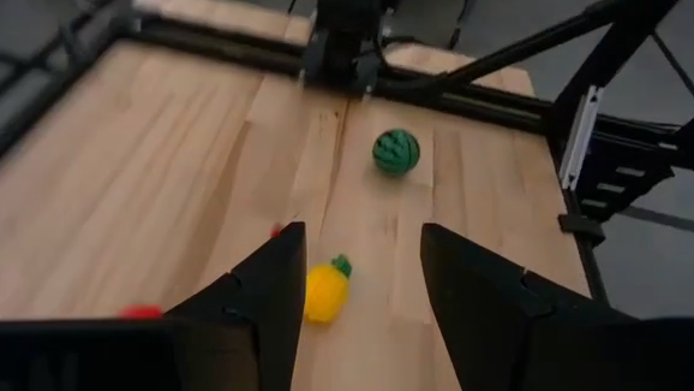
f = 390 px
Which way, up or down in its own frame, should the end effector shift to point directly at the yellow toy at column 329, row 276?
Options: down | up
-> down
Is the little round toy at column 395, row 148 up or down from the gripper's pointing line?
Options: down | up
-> down
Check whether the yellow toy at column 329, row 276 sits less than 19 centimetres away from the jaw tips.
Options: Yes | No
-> No
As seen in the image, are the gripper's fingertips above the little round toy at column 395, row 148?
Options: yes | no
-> no
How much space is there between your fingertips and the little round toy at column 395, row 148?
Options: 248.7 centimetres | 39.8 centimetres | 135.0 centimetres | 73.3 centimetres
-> 39.8 centimetres
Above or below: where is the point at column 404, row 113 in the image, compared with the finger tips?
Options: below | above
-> above
